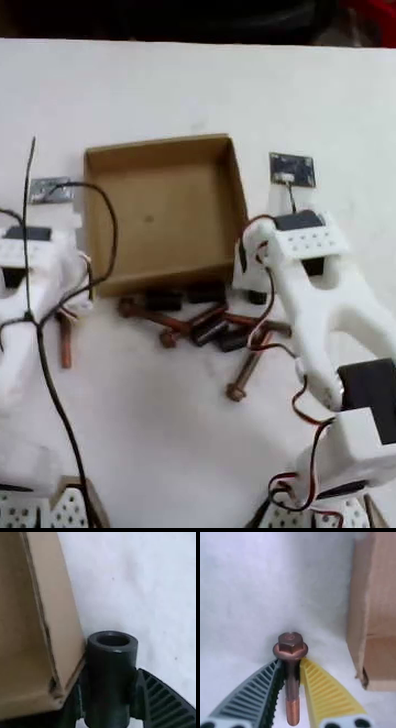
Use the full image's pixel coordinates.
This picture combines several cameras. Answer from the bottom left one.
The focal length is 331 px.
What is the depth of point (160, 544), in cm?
11.4
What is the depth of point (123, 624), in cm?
12.3
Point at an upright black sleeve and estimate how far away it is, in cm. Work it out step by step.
Position in the image: (110, 675)
Opposite edges: (81, 679), (134, 685)
Size in pixels = √((134 - 81)² + (685 - 679)²) = 53 px
Actual size ≈ 1.9 cm
Distance from the camera = focal length × actual size / size in pixels = 331 × 1.9 / 53 = 11.9 cm
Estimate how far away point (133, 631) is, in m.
0.124
